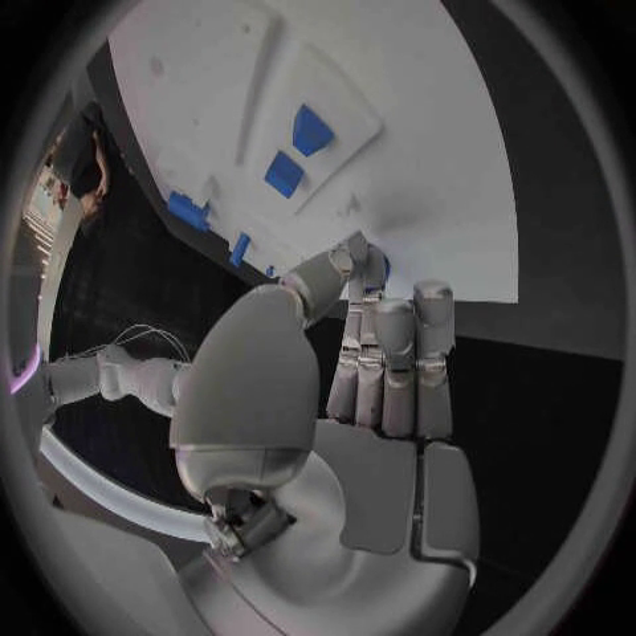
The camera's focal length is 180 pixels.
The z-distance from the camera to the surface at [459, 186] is 0.078 m.
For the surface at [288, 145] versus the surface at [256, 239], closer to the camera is the surface at [288, 145].
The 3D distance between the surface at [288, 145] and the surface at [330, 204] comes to 0.055 m.
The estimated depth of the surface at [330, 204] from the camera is 0.139 m.
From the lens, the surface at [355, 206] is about 0.129 m away.
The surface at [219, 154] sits 0.117 m from the camera.
